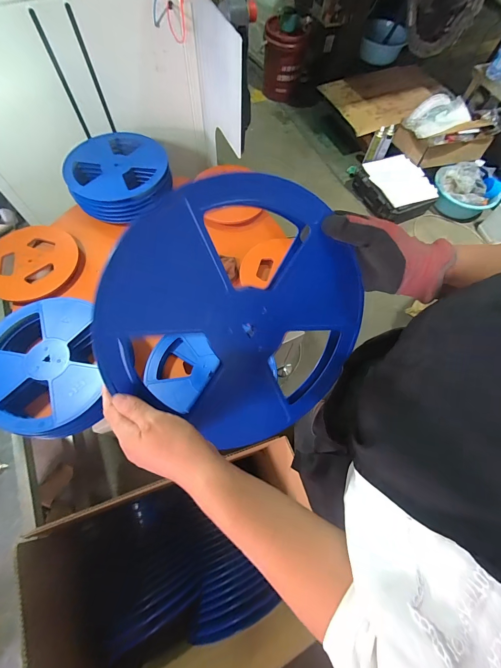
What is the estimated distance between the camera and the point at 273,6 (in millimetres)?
1896

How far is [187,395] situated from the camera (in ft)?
2.347

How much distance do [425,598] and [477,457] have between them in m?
0.090

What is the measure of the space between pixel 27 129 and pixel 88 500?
122.8 cm

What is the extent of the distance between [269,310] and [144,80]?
1078 millimetres

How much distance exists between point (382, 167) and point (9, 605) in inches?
88.94

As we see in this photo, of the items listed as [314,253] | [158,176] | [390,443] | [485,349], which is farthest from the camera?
[158,176]

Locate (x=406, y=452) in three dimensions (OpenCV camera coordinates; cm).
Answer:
(11.1, 8.4, 21.0)

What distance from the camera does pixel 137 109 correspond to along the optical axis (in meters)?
1.037

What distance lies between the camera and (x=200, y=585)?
722 millimetres

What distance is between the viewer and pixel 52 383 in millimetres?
663

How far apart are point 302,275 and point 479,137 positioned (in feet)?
6.803

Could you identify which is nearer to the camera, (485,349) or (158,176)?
(485,349)

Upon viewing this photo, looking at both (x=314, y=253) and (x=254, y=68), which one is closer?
(x=314, y=253)

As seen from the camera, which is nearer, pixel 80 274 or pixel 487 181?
pixel 80 274

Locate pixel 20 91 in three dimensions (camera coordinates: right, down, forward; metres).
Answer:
(-0.675, -0.711, 0.867)

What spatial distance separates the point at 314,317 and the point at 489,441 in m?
0.230

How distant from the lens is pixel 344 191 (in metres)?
1.781

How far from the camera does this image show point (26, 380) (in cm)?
66.2

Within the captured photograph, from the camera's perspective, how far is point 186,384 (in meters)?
0.725

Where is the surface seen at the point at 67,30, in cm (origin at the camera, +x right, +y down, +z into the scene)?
(-48.5, -80.4, 78.3)

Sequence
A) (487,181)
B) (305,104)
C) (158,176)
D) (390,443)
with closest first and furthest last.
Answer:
(390,443) < (158,176) < (487,181) < (305,104)

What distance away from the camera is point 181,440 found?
0.902 feet
